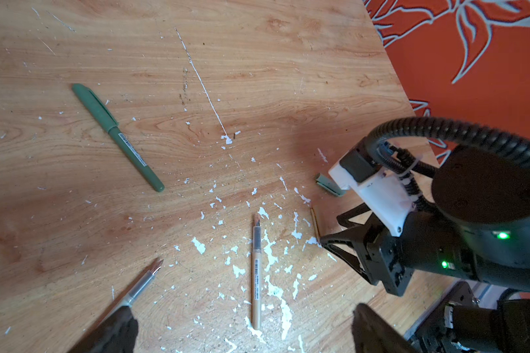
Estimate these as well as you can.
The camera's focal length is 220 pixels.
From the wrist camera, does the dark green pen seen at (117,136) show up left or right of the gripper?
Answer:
Left, that's it.
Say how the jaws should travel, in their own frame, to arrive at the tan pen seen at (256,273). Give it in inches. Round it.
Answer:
The gripper should go 1 in right, 5 in down and 5 in forward.
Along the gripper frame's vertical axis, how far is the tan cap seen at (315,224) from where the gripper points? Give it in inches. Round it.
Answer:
Move 4 in down.
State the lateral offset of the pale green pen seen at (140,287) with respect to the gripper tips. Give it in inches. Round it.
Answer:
About 4 in left.
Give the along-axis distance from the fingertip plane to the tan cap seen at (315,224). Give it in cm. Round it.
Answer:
It's 21 cm.
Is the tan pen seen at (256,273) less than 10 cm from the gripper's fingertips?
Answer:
no
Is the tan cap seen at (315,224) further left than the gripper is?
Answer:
no
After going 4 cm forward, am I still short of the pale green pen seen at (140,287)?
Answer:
yes
